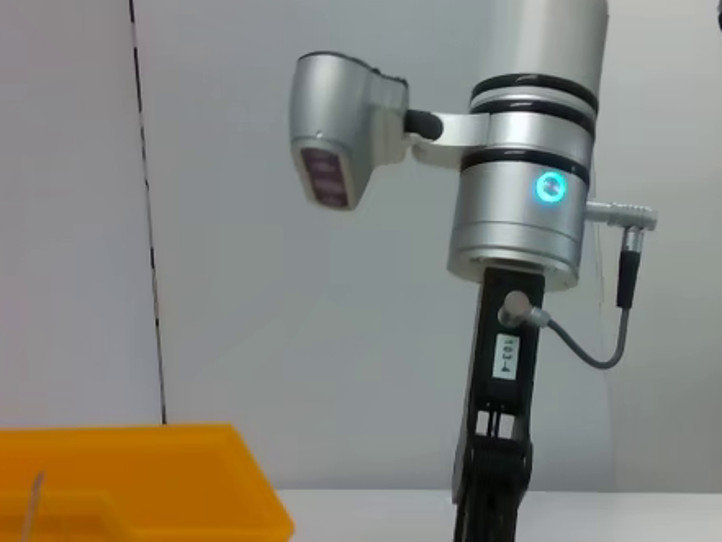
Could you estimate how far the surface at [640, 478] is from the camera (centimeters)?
251.4 cm
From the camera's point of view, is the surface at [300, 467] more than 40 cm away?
yes
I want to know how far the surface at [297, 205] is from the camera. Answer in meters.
0.871 m
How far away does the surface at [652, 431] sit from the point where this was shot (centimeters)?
249.5 cm
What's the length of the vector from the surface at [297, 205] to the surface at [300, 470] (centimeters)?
23.8 cm
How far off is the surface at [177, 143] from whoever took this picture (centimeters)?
88.5 cm
